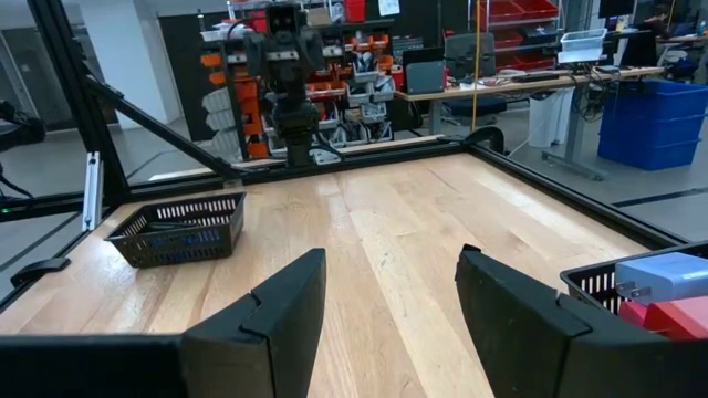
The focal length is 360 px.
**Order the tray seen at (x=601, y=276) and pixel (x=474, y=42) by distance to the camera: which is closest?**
The tray seen at (x=601, y=276).

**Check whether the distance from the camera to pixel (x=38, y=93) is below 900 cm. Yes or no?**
Yes.

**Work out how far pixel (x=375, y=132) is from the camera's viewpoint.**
240.1 cm.

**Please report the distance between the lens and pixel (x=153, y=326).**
35.3 cm.

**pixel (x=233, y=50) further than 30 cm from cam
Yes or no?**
Yes.

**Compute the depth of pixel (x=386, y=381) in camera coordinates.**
27.1 cm.

